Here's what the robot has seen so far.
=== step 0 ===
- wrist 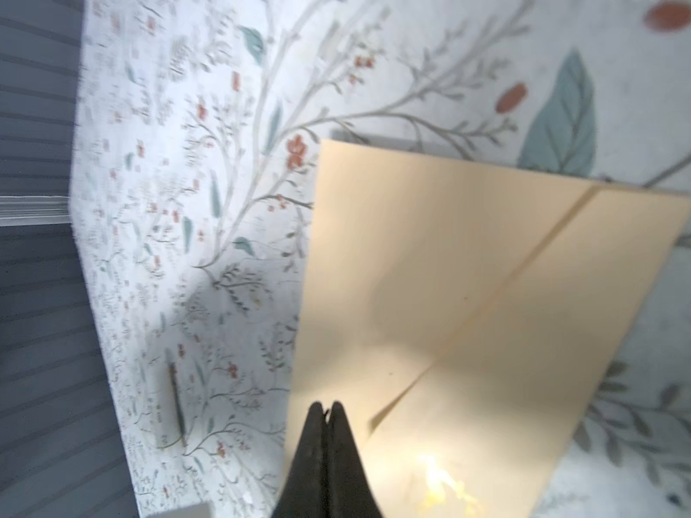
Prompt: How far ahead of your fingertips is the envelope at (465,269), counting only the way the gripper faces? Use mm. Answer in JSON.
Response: {"value_mm": 21}

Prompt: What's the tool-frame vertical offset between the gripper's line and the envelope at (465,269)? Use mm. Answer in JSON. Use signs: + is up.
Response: {"up_mm": 40}

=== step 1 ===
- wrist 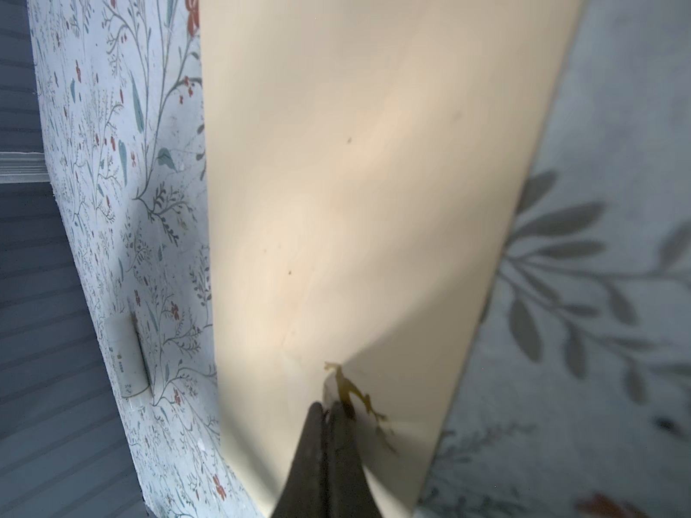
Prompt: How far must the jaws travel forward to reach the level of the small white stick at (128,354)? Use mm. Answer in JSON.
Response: {"value_mm": 161}

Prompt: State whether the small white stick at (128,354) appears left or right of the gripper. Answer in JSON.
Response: {"value": "left"}

